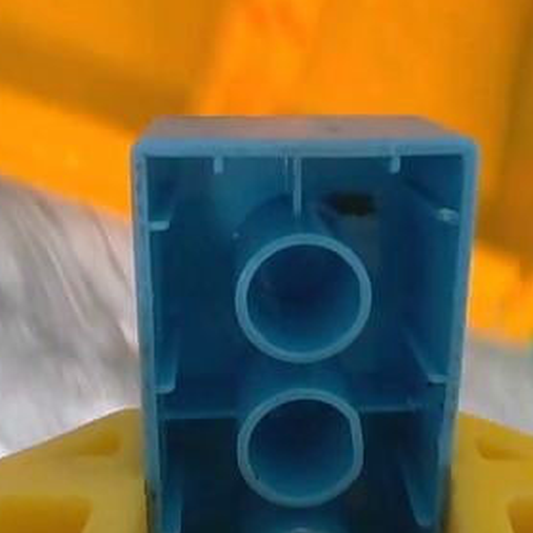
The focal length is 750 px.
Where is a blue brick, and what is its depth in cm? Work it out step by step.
Location: (265, 227)
Edge pixels: (143, 374), (457, 374)
Size in the image = 457 − 143 = 314 px
True size ≈ 3.1 cm
Depth = focal length × true size ÷ size in the image = 750 × 3.1 ÷ 314 = 7.4 cm
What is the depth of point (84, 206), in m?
0.255
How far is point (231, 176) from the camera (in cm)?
8.3
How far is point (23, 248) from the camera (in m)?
0.248
